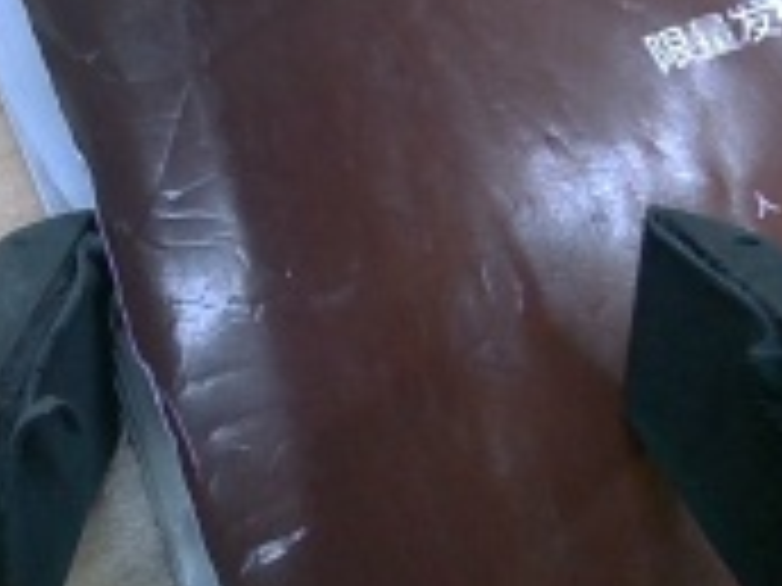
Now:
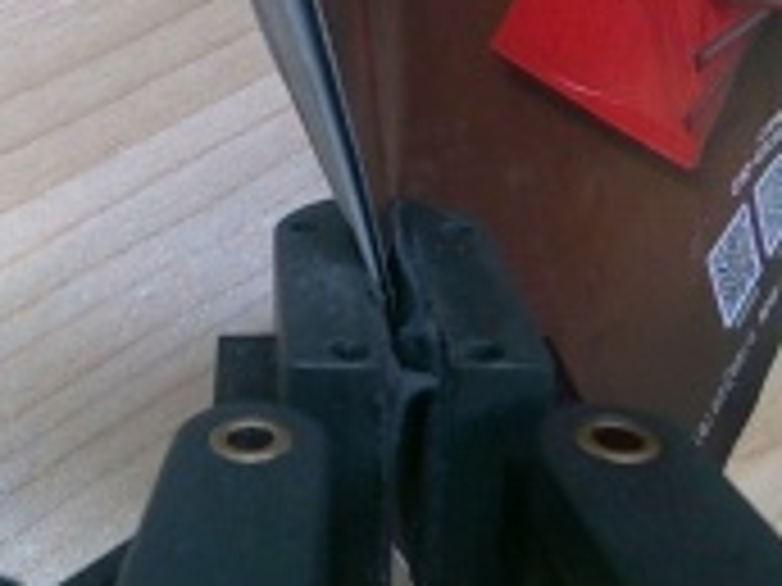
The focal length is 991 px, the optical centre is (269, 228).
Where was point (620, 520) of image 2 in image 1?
on the gripper
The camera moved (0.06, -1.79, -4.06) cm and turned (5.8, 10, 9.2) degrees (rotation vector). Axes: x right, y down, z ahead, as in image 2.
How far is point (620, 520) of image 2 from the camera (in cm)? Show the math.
In image 1: it moves with the camera, so can't triangulate
Estimated depth ≈ 6.3 cm
